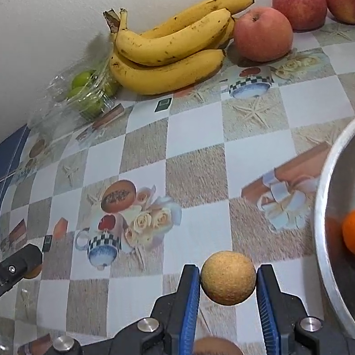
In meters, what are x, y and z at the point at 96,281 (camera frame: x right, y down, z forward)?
(-0.089, 0.108, 0.272)

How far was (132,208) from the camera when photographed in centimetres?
29.5

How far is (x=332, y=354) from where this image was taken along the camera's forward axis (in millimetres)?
55

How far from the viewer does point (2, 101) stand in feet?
1.875

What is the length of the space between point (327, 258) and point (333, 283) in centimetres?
1.6

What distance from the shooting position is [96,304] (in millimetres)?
259

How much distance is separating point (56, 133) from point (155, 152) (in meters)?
0.272

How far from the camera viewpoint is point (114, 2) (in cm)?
39.0

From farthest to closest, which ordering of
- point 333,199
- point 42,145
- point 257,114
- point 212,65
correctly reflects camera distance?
point 42,145
point 212,65
point 257,114
point 333,199

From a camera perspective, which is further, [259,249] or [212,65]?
[212,65]

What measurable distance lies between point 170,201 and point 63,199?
0.184m

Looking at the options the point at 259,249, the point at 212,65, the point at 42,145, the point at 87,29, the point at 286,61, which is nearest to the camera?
the point at 259,249

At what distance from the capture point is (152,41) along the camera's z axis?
331 mm

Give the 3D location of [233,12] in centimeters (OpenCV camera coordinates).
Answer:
(6.4, -22.1, 31.7)

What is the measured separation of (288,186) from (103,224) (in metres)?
0.204

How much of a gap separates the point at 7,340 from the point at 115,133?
0.354m

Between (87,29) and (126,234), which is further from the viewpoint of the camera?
(87,29)

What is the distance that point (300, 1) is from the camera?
0.896ft

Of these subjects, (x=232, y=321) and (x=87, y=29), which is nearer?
(x=232, y=321)

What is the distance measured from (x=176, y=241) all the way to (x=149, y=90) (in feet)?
0.700

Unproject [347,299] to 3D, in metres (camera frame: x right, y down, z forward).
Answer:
(0.103, 0.075, 0.135)

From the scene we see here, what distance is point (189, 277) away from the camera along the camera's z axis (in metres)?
0.107

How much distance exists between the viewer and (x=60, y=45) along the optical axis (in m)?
0.461
